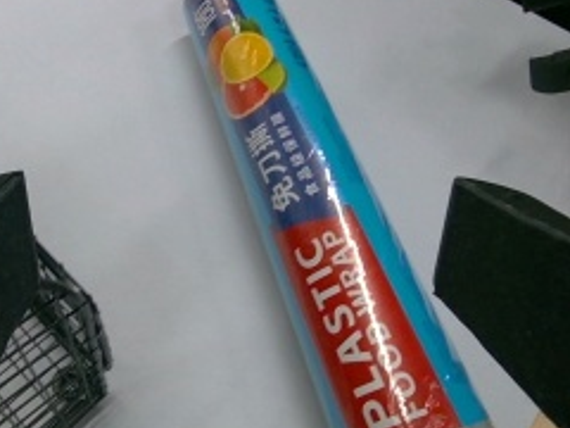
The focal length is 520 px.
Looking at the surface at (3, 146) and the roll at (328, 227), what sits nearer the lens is the roll at (328, 227).
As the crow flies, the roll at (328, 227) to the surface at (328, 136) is 52 millimeters.
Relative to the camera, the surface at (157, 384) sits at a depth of 232 millimeters.
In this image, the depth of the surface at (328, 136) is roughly 262 millimeters.
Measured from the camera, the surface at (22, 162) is 274 millimeters away.
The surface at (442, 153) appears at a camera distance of 351 millimeters.
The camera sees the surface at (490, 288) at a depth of 96 millimeters.
